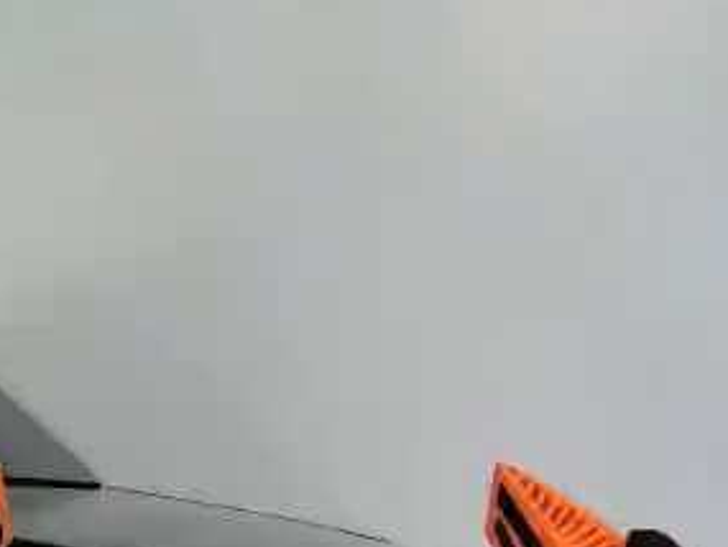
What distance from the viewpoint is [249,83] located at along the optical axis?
3.967 ft

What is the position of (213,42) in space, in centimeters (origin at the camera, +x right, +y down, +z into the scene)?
(-30.0, -45.4, 123.1)

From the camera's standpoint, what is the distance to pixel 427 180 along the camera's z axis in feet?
3.901

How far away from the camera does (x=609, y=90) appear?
1318 mm

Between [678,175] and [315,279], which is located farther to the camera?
[678,175]

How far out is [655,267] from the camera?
3.922 ft

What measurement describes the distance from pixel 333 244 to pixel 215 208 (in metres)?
0.223

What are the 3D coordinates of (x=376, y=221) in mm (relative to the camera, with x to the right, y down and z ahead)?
(18, -90, 1143)

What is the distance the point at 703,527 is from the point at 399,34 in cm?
101.9

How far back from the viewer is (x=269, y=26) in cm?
126.2

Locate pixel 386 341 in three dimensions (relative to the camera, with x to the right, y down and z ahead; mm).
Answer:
(37, 118, 1066)

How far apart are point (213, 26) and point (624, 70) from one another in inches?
31.43

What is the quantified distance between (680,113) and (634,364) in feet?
1.665

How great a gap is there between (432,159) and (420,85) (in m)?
0.159

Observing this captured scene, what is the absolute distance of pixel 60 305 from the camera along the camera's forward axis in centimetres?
99.6

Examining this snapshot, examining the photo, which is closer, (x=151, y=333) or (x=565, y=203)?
(x=151, y=333)

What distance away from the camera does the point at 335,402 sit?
39.89 inches

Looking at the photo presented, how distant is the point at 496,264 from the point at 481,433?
0.299 metres

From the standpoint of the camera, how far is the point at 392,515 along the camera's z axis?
3.159 ft

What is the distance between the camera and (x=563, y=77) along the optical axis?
4.305ft
